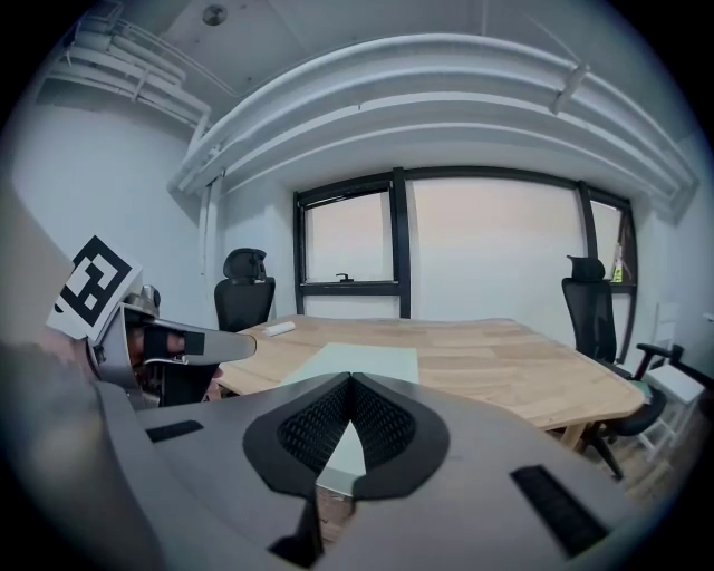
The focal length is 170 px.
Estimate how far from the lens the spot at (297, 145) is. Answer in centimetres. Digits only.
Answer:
96.6
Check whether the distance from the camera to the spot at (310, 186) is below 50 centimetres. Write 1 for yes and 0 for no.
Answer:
0
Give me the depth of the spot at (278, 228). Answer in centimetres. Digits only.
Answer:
118.9
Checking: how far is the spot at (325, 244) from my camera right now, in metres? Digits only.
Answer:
1.332
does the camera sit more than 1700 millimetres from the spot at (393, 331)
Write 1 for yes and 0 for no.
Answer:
0
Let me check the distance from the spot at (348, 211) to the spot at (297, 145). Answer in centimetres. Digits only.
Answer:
62.7
